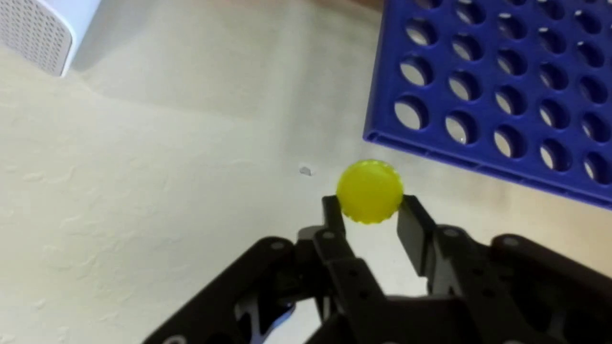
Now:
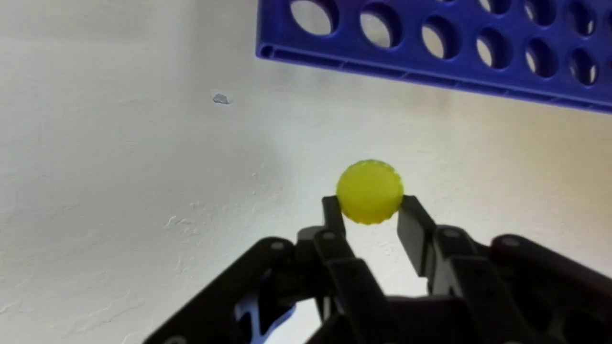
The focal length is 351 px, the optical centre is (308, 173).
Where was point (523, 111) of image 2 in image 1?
[583, 222]
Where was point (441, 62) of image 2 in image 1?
[509, 160]
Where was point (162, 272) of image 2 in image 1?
hidden
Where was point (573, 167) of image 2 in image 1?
out of view
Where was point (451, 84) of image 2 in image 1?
[517, 180]
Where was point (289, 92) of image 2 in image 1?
hidden
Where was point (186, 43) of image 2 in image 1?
[286, 124]
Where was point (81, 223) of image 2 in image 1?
[178, 257]
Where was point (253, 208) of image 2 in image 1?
hidden
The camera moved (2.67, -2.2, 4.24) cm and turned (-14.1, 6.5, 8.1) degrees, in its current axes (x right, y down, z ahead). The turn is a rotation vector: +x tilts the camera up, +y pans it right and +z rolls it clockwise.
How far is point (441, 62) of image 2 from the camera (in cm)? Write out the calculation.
Match in image 1: (509, 160)
Lens distortion: small
Without the rotation = (509, 160) rotated by (14.1, -6.5, -8.1) degrees = (458, 49)
Shift in x = 458 − 441 = 17 px
Pixels from centre = 458 − 308 = 150 px
Depth = (focal length × move right − pixels from centre × move ahead) ÷ shift = (351 × 2.67 − 150 × 4.24) ÷ 17 = (937.17 − 636) ÷ 17 = 301.17 ÷ 17 = 17.7 cm
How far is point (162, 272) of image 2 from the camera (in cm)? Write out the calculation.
Match in image 1: hidden, so can't triangulate
Depth ≈ 27.8 cm
